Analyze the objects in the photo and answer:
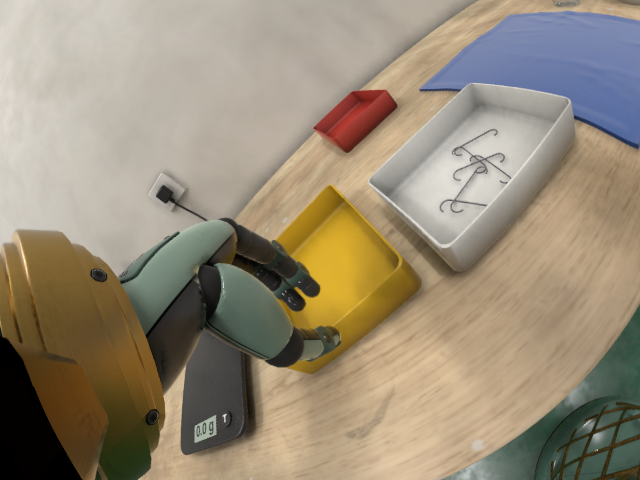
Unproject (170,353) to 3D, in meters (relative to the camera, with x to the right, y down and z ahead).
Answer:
(-0.036, 0.028, 0.049)

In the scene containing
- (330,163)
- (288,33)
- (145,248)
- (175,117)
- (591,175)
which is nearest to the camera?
(591,175)

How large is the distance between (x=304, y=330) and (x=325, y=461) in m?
0.119

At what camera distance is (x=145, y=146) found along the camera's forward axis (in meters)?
0.509

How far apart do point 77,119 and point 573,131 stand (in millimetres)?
933

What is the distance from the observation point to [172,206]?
1.979ft

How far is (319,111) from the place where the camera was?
580mm

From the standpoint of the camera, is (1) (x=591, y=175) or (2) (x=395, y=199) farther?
(2) (x=395, y=199)

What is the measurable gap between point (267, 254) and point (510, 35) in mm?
486

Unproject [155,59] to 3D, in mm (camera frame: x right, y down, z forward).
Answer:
(-397, -436, 403)

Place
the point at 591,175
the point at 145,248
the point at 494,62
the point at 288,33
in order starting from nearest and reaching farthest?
the point at 591,175
the point at 494,62
the point at 288,33
the point at 145,248

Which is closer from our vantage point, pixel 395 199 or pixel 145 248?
pixel 395 199

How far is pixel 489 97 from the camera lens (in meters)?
0.182

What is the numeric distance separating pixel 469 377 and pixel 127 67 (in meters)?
0.803

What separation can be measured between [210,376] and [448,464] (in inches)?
10.96

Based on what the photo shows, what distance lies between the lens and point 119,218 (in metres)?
0.579

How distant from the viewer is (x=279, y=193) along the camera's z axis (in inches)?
19.75

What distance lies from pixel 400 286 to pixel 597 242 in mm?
134

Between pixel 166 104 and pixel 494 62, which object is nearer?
pixel 494 62

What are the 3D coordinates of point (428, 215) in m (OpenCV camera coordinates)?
(0.088, -0.020, 0.191)

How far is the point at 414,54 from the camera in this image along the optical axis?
1.497 feet

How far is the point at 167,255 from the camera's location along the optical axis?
6.6cm

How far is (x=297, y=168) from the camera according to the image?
0.513 meters
